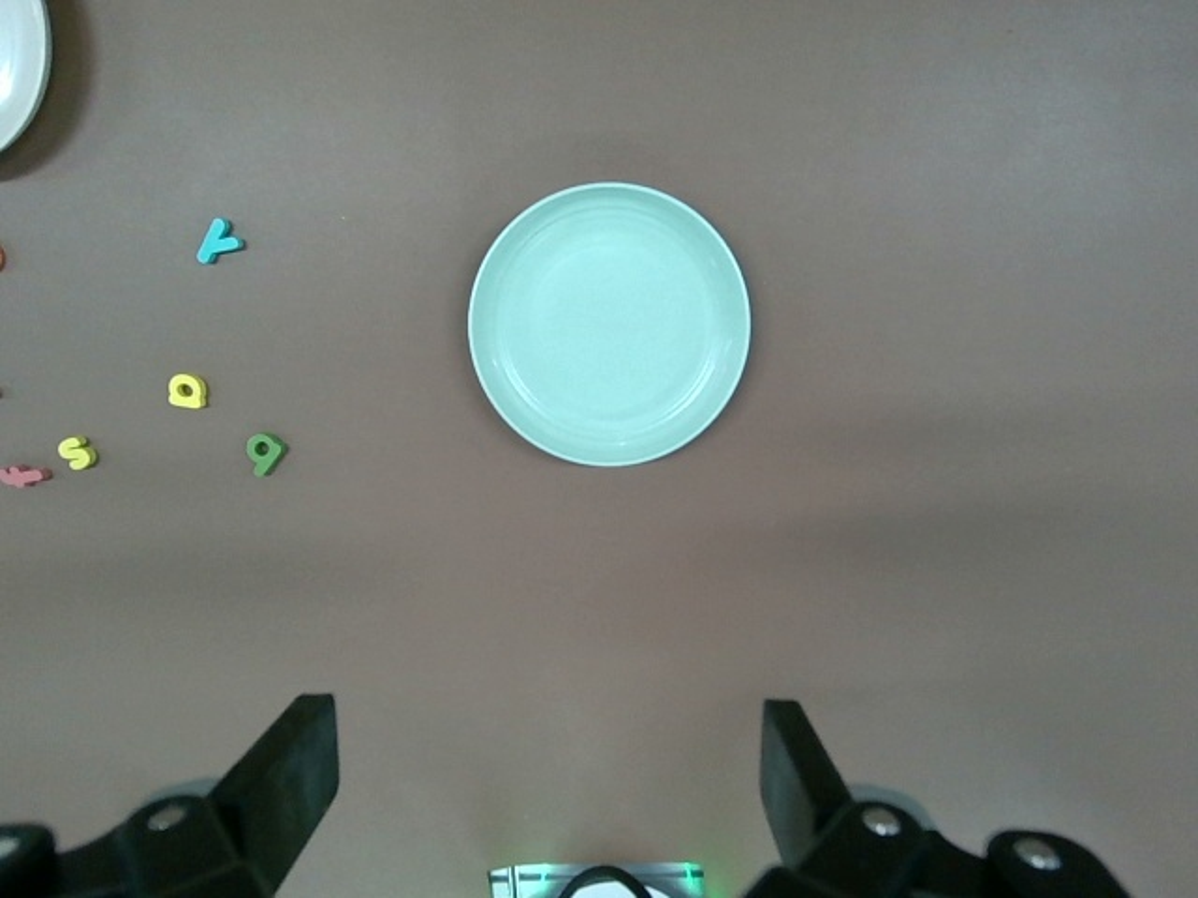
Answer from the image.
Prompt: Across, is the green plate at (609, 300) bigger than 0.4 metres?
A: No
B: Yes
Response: A

